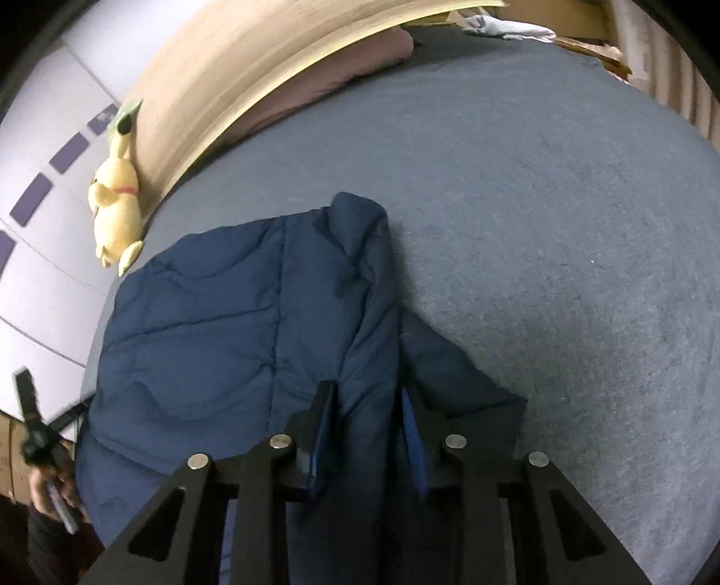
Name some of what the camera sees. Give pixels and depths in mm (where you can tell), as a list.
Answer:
- brownish pillow [342, 68]
- jacket [203, 324]: 175 mm
- sheet [540, 225]: 146 mm
- white wardrobe [36, 189]

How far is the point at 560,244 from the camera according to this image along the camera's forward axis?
13.5 cm

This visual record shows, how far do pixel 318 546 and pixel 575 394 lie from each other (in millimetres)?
133

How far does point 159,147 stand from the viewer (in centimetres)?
42.0

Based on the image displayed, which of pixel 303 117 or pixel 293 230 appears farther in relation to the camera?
pixel 303 117

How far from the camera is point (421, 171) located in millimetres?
209

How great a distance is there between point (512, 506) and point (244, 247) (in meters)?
0.215

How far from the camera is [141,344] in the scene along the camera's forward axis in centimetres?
19.2

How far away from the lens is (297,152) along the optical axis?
1.066 ft

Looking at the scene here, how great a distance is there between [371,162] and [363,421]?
0.237 m

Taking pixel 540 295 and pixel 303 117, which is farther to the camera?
pixel 303 117

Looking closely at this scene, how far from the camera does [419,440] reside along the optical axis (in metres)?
0.082

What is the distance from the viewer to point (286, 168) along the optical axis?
31.0 cm

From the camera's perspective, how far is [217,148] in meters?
0.488

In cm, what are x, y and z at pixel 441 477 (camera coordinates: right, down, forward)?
(2.2, 4.6, 6.7)

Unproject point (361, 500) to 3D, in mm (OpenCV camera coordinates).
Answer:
(-1, 71, 90)

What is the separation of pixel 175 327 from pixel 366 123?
0.323 m

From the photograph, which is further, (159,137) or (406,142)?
(159,137)
